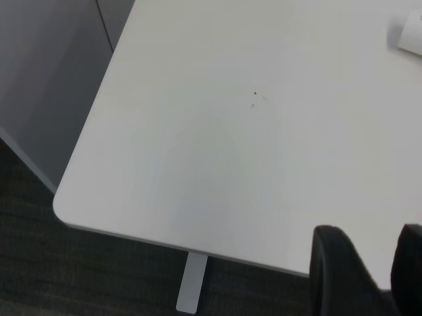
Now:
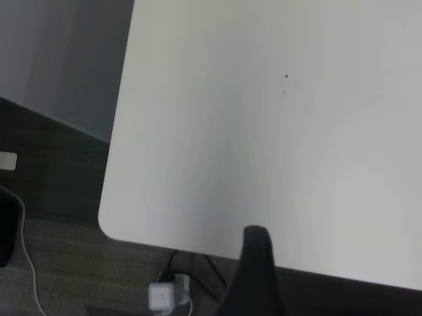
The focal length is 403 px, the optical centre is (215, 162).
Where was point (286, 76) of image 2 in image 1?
[255, 92]
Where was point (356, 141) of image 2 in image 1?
[316, 149]
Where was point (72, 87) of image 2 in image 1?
[42, 125]
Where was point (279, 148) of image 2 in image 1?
[246, 149]
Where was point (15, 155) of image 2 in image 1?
out of view
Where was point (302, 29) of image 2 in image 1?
[272, 60]
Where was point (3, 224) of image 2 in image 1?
out of view
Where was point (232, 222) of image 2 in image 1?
[194, 212]
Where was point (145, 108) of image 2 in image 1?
[122, 105]
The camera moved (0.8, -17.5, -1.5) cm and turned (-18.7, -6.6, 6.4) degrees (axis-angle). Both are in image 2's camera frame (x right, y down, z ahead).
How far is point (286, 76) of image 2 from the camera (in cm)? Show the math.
Same point in image 1: (255, 92)
Lens distortion: small
Corrected for the turn = (255, 92) rotated by (18.7, 6.6, -6.4) degrees = (294, -68)
Shift in y = -68 - 76 = -144 px
Pixels from centre = -68 - 162 = -230 px
Depth = (focal length * move down - pixels from centre * move ahead) / shift = (403 * (-17.5) - (-230) * (-1.5)) / (-144) = (-7052.5 - 345) / (-144) = -7397.5 / (-144) = 51.4 cm
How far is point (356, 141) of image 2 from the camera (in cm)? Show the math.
Same point in image 1: (316, 149)
Lens distortion: small
Corrected for the turn = (316, 149) rotated by (18.7, 6.6, -6.4) degrees = (367, -8)
Shift in y = -8 - 141 = -149 px
Pixels from centre = -8 - 162 = -170 px
Depth = (focal length * move down - pixels from centre * move ahead) / shift = (403 * (-17.5) - (-170) * (-1.5)) / (-149) = (-7052.5 - 255) / (-149) = -7307.5 / (-149) = 49.0 cm
